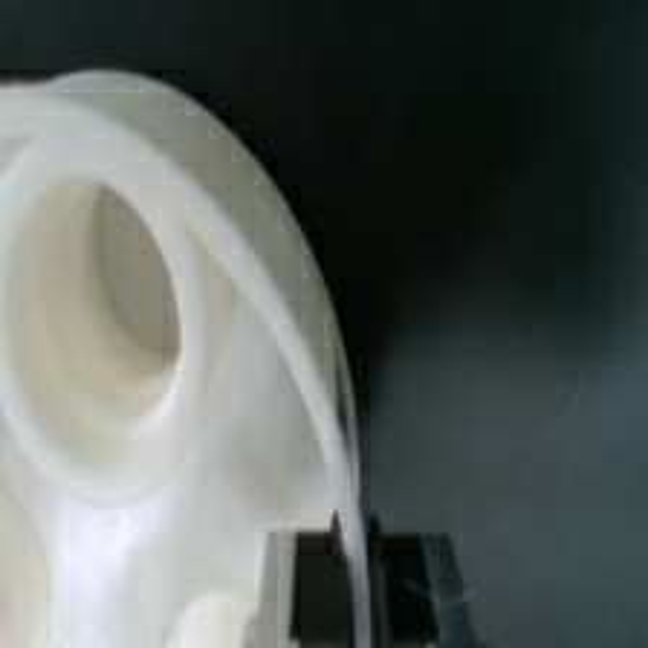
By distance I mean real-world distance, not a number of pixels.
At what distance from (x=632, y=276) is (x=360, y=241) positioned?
0.057 meters

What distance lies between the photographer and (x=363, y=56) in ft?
0.294

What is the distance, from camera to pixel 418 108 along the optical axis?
0.091 m

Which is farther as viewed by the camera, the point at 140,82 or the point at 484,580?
the point at 484,580

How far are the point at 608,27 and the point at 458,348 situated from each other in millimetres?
45

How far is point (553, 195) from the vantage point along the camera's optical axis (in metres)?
0.093

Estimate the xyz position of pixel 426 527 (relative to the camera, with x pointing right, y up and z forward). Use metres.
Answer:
(0.023, -0.028, 0.109)

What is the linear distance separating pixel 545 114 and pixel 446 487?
50 mm

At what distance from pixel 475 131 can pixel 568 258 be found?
0.083 feet

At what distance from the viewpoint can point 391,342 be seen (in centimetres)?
10.0

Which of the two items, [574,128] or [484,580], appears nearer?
[574,128]

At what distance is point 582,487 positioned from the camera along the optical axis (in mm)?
105

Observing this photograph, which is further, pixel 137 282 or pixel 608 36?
pixel 137 282

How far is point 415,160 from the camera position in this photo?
93 mm

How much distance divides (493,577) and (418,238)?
0.169 ft

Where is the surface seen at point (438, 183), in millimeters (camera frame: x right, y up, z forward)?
(22, 16, 94)

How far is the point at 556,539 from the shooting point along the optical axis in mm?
108

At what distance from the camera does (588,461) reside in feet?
0.341

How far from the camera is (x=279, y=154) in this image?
0.307 ft

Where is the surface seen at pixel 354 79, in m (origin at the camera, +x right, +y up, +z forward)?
(0.005, 0.027, 0.090)
